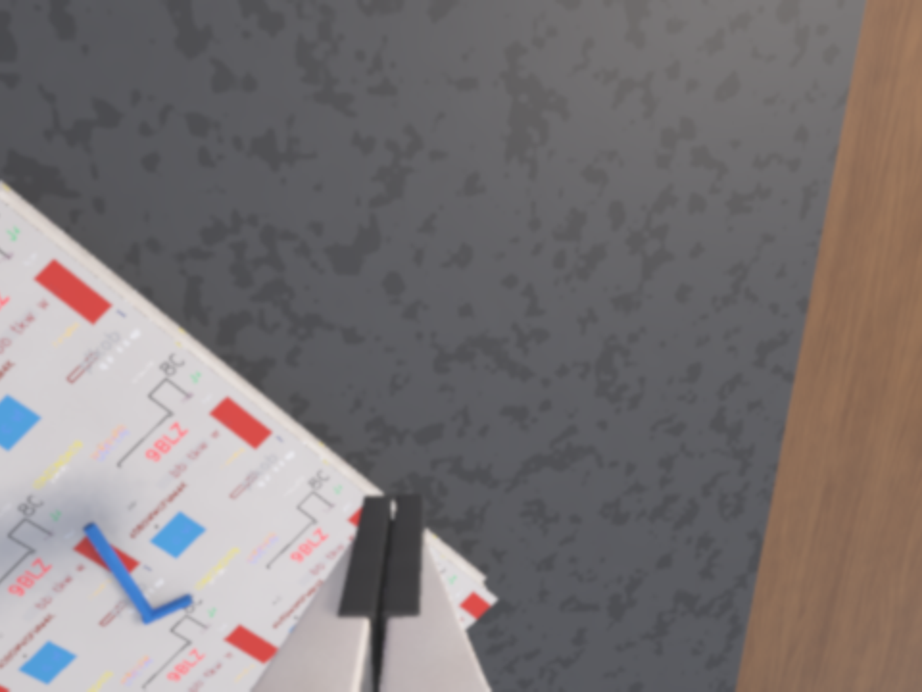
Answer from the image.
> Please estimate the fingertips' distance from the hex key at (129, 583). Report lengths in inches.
4.7 in from the fingertips.
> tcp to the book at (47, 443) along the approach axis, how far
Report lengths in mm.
The book at (47, 443): 55 mm.
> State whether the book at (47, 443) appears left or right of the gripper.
Left!
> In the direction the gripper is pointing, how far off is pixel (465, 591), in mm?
95 mm ahead.
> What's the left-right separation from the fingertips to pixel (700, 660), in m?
Maybe 0.135 m right.
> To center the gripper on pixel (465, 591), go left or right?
The answer is right.
